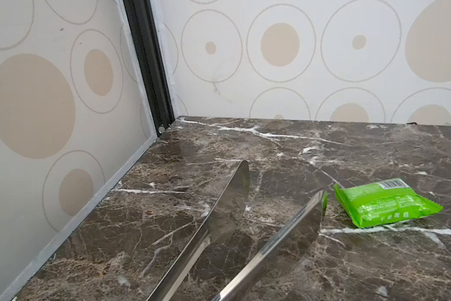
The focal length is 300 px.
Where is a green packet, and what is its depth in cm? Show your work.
Position in the image: (380, 202)
Endpoints: (386, 180), (390, 222)
Size in the image = √((390 − 386)² + (222 − 180)²) = 42 px
True size ≈ 3.9 cm
Distance = focal length × true size ÷ size in the image = 300 × 3.9 ÷ 42 = 27.9 cm
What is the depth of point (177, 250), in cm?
27.3
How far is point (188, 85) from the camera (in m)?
0.525
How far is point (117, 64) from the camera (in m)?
0.450
